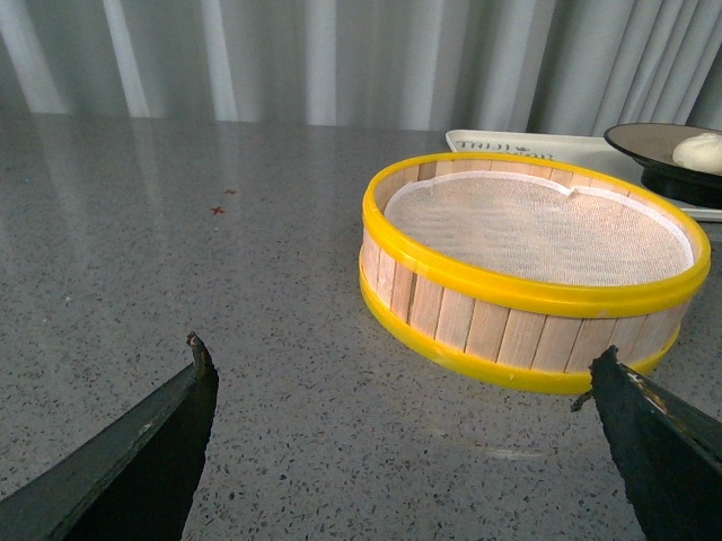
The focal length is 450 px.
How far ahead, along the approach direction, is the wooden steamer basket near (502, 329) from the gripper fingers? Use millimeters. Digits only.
103

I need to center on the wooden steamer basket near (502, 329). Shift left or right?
right

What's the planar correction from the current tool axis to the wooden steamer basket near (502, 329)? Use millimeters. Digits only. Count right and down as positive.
62, 65

